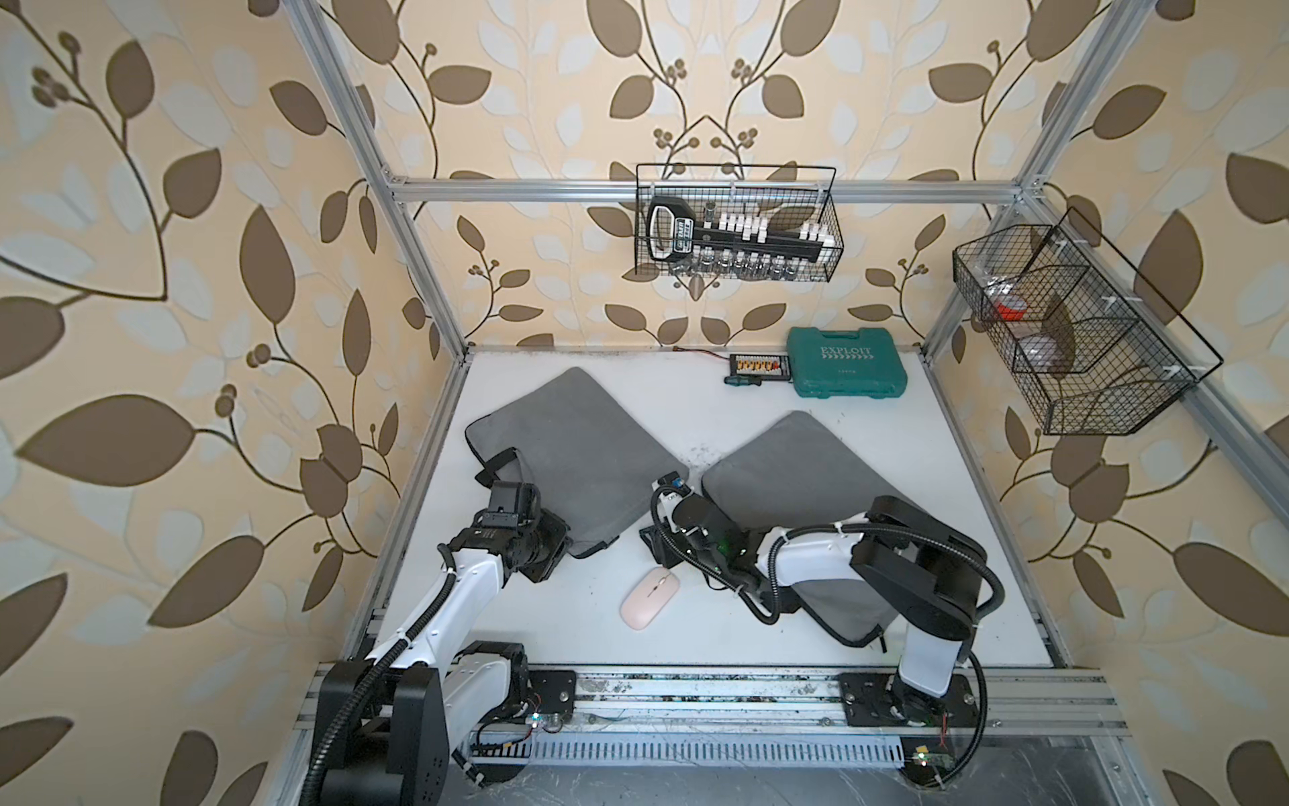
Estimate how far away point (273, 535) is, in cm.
69.5
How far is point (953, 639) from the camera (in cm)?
48.1
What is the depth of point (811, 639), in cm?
81.7
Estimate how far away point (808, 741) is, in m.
0.72
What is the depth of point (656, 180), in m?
0.94
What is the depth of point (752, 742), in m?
0.72
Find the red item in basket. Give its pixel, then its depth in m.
(1010, 307), 0.821 m
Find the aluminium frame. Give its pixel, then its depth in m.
(1271, 480), 0.535 m
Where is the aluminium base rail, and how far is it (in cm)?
(640, 703), 76.3 cm
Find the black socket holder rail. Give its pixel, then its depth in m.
(673, 234), 0.868 m
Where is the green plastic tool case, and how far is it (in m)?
(867, 363), 1.143 m
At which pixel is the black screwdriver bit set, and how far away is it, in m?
(745, 369), 1.174 m
